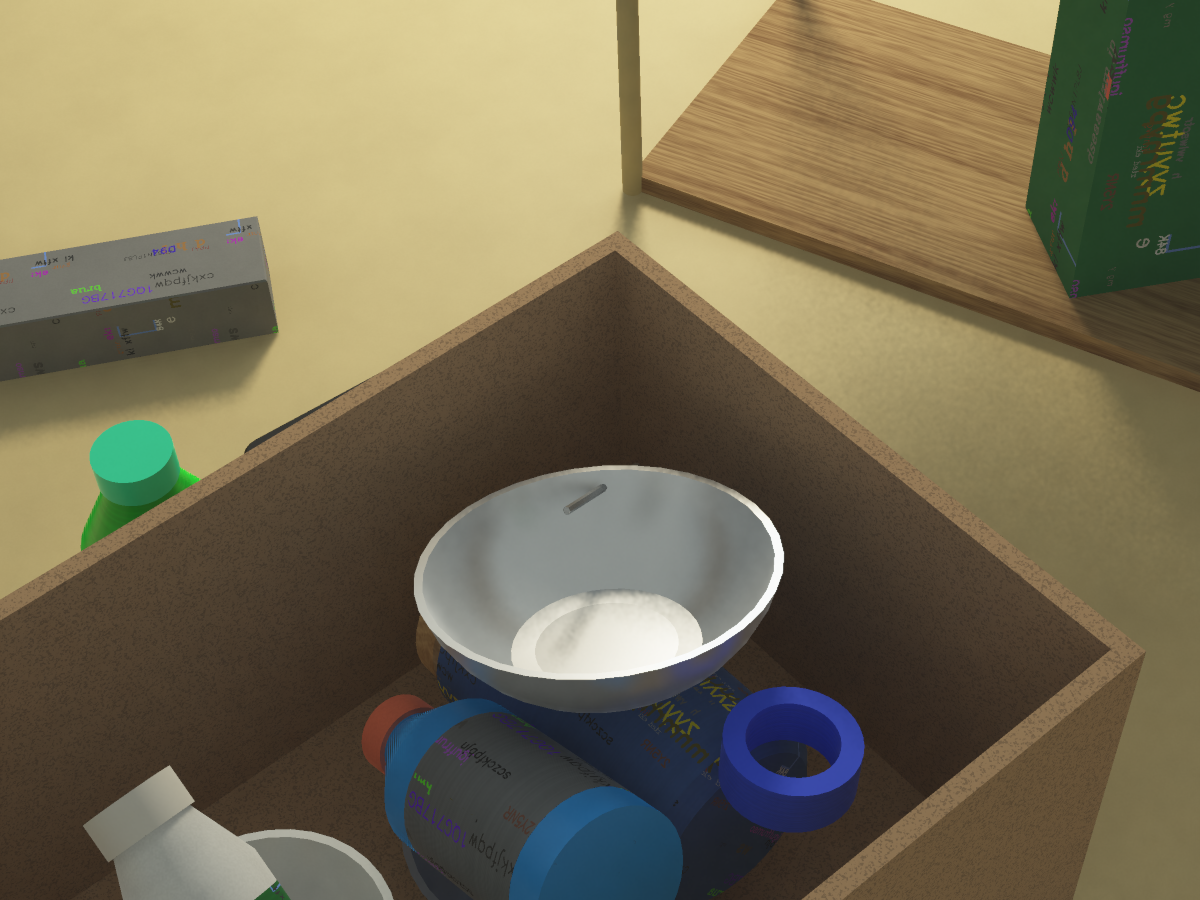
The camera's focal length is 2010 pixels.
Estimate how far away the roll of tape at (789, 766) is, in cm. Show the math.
True size: about 5.0 cm
Opposite edges: (780, 830), (801, 688)
Size in pixels = sqrt((801 - 780)^2 + (830 - 688)^2) = 144 px
Distance = focal length * true size / size in pixels = 2010 * 5.0 / 144 = 69.8 cm
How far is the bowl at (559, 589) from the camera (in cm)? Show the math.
True size: about 12.4 cm
Opposite edges: (414, 589), (776, 589)
Size in pixels = 776 - 414 = 362 px
Distance = focal length * true size / size in pixels = 2010 * 12.4 / 362 = 68.9 cm
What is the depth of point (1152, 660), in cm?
83.6
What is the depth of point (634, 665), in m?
0.697
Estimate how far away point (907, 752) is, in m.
0.786
